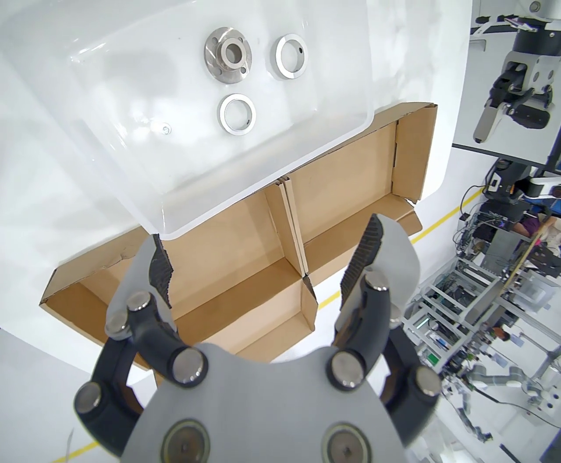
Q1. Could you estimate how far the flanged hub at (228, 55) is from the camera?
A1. The depth is 23.2 centimeters.

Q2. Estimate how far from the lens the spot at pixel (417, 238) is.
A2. 234.6 centimeters from the camera.

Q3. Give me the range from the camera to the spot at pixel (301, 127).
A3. 33.0 centimeters or so.

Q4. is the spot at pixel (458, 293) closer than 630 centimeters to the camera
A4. Yes.

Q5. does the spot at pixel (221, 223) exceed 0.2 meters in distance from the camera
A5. Yes.

